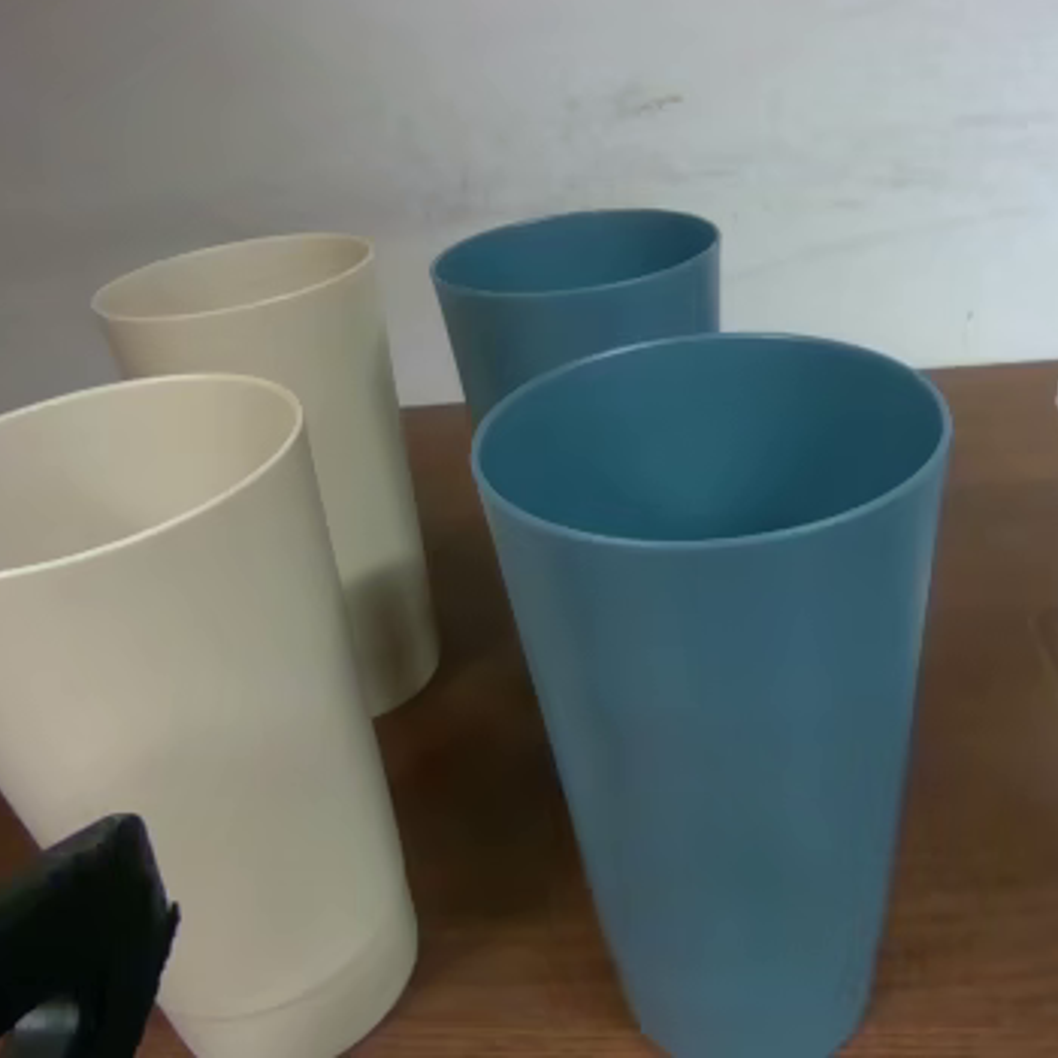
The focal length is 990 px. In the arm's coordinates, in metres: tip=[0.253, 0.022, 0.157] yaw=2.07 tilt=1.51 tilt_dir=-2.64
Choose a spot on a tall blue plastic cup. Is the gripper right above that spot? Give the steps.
Tall blue plastic cup: pixel (711, 467)
Going straight down, the gripper lands: below the picture
Error right in the picture ≈ 0.014 m
Error up in the picture ≈ 0.149 m
Picture right, in the arm's axes = (cos(yaw), sin(yaw)) = (cos(2.07), sin(2.07)) = (-0.479, 0.878)
Picture up, in the arm's axes = (-sin(yaw), cos(yaw)) = (-0.878, -0.479)
Move = error right · picture right + error up · picture up = 0.014 · (-0.479, 0.878) + 0.149 · (-0.878, -0.479) = (-0.138, -0.059) m
Target = tip + move = (0.253, 0.022) + (-0.138, -0.059) = (0.115, -0.037) m
Distance to move = √((-0.138)² + (-0.059)²) = 0.150 m
Lined up (within 0.02 m)? 0.150 ≥ 0.02, so no
